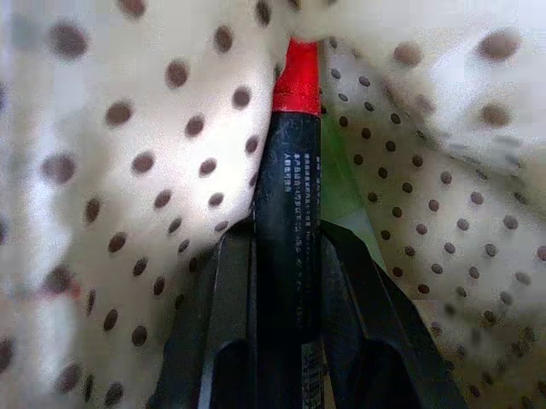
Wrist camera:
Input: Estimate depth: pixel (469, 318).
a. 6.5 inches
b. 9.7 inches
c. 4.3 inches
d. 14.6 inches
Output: c. 4.3 inches
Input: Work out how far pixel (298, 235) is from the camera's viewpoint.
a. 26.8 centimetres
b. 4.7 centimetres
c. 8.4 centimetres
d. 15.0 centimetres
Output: c. 8.4 centimetres
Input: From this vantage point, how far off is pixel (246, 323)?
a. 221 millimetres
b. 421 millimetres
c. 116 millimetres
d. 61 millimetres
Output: d. 61 millimetres
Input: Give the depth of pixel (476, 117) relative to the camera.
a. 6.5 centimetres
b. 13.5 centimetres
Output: a. 6.5 centimetres
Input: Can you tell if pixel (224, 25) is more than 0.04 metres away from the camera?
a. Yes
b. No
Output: a. Yes
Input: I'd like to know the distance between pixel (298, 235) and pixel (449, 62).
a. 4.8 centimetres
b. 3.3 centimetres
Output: a. 4.8 centimetres
